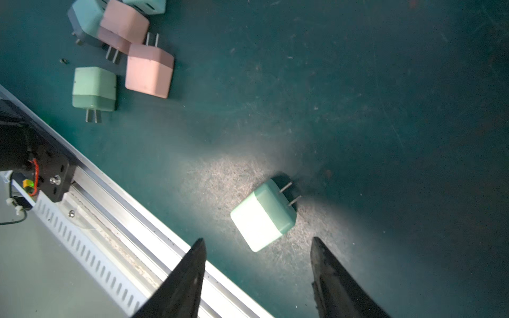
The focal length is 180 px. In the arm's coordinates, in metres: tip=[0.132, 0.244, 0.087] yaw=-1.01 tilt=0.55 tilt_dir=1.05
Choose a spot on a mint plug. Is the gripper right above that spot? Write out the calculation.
Mint plug: pixel (264, 217)
Where the gripper would land: (279, 218)
Error right in the image ≈ -0.012 m
Error up in the image ≈ 0.000 m
Image right, in the arm's axes = (cos(yaw), sin(yaw)) = (cos(-1.01), sin(-1.01)) = (0.532, -0.847)
Image up, in the arm's axes = (-sin(yaw), cos(yaw)) = (0.847, 0.532)
Move = error right × image right + error up × image up = -0.012 × (0.532, -0.847) + 0.000 × (0.847, 0.532) = (-0.006, 0.010) m
New position = tip + move = (0.132, 0.244) + (-0.006, 0.010) = (0.126, 0.254) m
Distance to move = √((-0.006)² + 0.010²) = 0.012 m
Lined up (within 0.02 m)? 0.012 < 0.02, so yes
